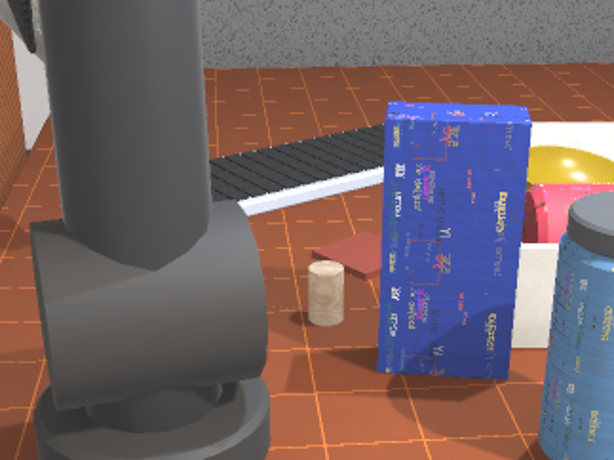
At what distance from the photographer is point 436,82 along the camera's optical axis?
1402 millimetres

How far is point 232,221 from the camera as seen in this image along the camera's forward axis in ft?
1.785

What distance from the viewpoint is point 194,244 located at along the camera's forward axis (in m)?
0.530

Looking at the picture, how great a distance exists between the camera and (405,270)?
646mm

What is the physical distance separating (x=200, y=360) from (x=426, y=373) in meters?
0.196

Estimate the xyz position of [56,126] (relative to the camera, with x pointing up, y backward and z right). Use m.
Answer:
(0.051, -0.511, -0.123)

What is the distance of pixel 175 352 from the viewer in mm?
523

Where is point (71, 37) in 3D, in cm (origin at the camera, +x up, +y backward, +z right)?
(8.9, -48.6, -10.9)

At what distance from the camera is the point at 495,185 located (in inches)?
24.32

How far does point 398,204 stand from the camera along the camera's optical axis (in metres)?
0.630

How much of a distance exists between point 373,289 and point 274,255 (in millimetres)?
103

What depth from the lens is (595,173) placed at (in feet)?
2.922

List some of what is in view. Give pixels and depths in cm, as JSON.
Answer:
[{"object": "cylinder", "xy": [326, 293], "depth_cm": 73.0}, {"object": "box", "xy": [451, 238], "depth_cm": 63.4}]

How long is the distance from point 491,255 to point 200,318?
20.6cm
